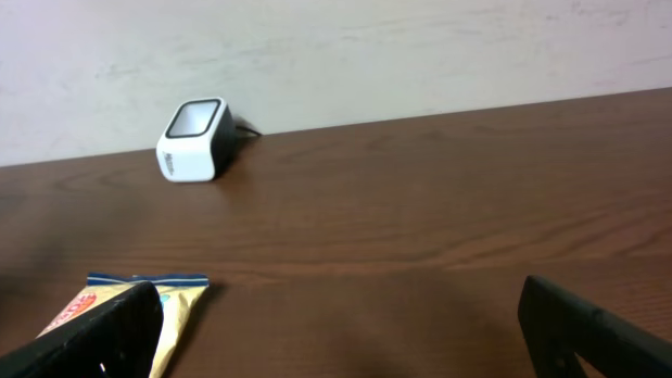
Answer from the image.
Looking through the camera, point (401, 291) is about two hundred ninety-six millimetres away.
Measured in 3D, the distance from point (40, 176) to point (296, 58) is four hundred ninety-five millimetres.
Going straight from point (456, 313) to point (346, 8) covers four hundred thirty-three millimetres.
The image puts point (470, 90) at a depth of five hundred sixty millimetres.
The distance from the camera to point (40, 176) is six hundred eight millimetres.
